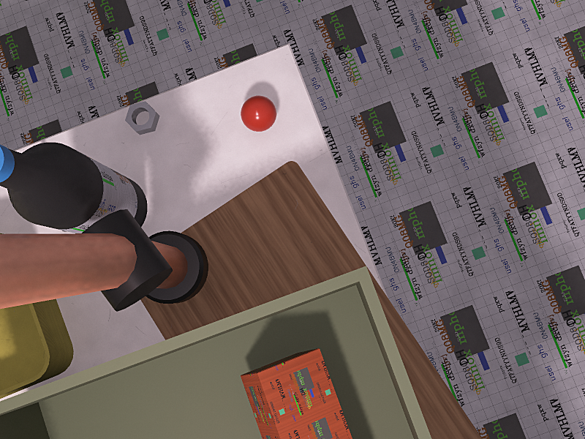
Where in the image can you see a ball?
(258, 113)

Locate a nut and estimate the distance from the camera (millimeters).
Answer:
[136, 111], 828 millimeters

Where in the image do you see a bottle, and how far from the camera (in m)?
(66, 187), 0.617 m

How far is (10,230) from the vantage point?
835 millimetres

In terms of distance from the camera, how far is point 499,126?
5.456 feet

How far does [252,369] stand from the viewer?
79.3 cm

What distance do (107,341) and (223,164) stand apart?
24.0cm

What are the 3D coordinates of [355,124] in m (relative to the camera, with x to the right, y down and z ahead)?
(0.149, -0.225, 1.689)

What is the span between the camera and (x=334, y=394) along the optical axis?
72.4 cm

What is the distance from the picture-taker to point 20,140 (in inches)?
68.83

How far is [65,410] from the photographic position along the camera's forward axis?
80.4cm

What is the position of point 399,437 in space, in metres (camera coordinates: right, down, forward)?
(0.116, 0.235, 0.774)

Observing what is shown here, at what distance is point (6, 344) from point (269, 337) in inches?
11.89

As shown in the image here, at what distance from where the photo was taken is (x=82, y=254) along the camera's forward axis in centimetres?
50.9

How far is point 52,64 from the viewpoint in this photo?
5.782 ft

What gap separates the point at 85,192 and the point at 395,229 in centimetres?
110.5

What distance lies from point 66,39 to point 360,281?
142.4cm

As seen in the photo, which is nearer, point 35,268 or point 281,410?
point 35,268

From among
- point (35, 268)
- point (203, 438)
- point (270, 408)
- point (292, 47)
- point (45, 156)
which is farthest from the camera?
point (292, 47)
